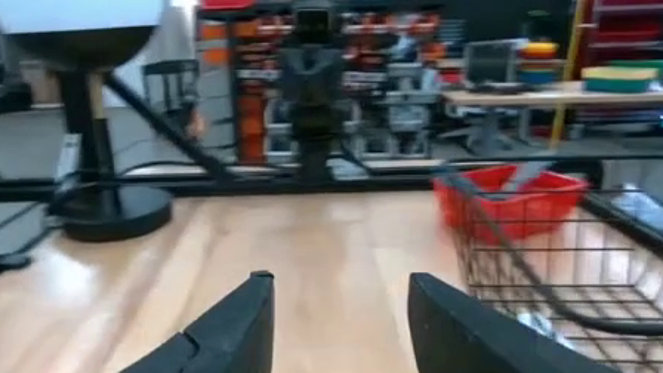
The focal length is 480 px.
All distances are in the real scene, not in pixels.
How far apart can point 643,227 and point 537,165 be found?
0.432 ft

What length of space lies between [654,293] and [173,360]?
47.6 centimetres

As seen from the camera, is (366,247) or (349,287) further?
(366,247)

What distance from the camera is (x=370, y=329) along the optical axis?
1.239 ft

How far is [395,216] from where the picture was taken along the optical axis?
0.583 metres

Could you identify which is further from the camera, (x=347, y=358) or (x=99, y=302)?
(x=99, y=302)

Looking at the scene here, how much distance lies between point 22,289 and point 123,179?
24.2cm

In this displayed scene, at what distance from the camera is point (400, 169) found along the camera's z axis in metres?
0.709

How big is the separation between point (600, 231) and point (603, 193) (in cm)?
9.1

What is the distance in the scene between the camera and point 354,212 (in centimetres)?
60.0

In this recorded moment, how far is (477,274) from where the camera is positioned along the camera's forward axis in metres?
0.460

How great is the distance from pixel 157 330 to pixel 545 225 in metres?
0.423

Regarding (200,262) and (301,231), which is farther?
(301,231)

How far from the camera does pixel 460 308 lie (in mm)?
85

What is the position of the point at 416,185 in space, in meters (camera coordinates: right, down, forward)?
(0.116, 0.000, 0.678)

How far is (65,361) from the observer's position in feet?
1.085

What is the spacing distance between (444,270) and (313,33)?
0.314 metres

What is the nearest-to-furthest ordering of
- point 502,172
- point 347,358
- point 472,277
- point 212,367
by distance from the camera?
point 212,367, point 347,358, point 472,277, point 502,172

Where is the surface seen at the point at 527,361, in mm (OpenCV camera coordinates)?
(26, 24, 66)

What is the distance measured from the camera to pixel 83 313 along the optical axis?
1.274 feet

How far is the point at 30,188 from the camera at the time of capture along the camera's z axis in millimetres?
639

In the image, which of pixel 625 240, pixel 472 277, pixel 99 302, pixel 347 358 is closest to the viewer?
pixel 347 358

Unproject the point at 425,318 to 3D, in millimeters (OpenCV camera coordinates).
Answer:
(18, 26, 94)
